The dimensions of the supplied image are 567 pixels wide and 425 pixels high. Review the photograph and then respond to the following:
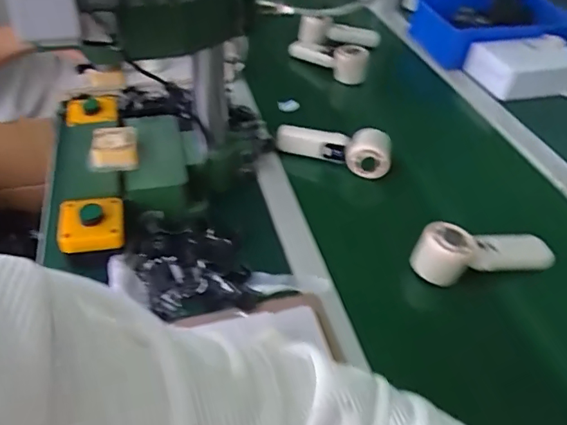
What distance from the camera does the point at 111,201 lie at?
562 mm

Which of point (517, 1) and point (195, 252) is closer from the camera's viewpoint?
point (195, 252)

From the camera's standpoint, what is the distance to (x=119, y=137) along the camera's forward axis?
1.963 feet

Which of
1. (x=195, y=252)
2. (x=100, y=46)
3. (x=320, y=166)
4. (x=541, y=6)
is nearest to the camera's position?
(x=100, y=46)

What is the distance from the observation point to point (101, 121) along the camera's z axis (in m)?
0.66

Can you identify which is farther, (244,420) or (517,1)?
(517,1)

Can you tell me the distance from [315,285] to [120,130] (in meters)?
0.33

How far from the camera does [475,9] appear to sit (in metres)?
1.09

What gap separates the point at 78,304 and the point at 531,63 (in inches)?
36.62

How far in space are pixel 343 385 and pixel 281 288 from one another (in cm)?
28.3

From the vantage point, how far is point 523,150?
810 millimetres

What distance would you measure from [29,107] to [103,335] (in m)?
0.92

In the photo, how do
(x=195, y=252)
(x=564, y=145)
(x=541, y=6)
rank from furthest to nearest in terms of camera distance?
(x=541, y=6), (x=564, y=145), (x=195, y=252)

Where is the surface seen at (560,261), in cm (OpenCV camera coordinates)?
(34.5, 6.1, 61.4)

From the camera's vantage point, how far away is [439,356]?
551 millimetres

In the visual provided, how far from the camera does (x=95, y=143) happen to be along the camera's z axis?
59.1 cm

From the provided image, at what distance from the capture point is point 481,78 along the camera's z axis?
0.94 meters

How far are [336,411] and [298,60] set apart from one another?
2.756 ft

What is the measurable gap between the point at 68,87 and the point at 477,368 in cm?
79.9

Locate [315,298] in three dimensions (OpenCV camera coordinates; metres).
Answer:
(0.036, 0.098, 0.544)

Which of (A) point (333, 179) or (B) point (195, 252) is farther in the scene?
(A) point (333, 179)

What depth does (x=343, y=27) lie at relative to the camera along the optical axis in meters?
1.01

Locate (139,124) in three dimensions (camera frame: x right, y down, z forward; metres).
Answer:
(-0.207, -0.127, 0.664)
